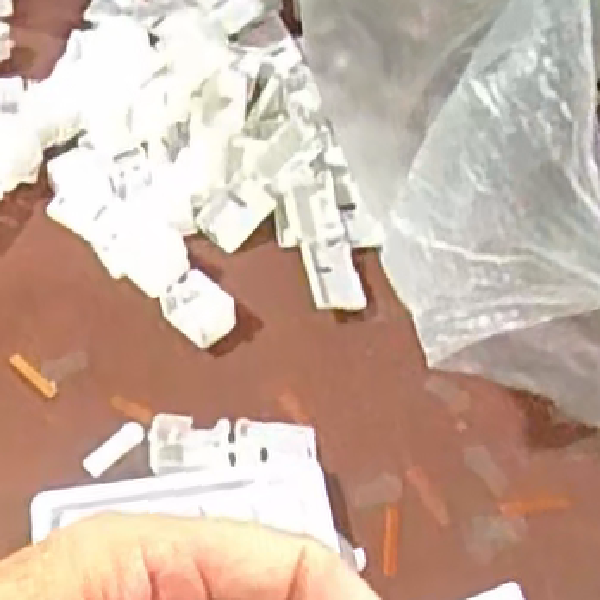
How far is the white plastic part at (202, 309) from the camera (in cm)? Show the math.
Edge pixels: (170, 285), (229, 334)
Real span ≈ 2.8 cm
Span in the image = √((229 - 170)² + (334 - 285)²) = 77 px
Focal length ≈ 1060 px
Depth = focal length × real span / span in the image = 1060 × 2.8 / 77 = 38.5 cm
